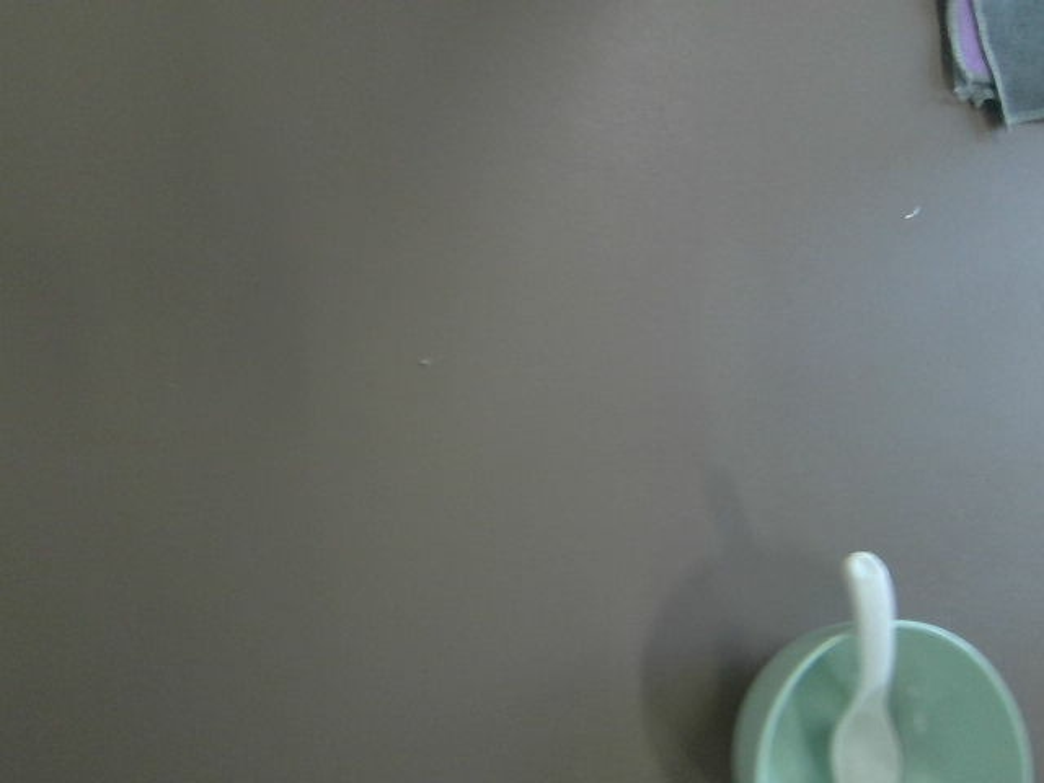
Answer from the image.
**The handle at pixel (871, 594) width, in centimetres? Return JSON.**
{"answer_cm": 1.6}

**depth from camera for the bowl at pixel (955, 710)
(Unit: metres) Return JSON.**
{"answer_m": 0.339}

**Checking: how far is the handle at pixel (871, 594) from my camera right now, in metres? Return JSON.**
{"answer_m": 0.324}

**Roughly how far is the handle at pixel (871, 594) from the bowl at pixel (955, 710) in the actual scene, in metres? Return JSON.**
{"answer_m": 0.074}

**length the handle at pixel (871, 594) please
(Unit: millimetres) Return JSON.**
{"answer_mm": 59}

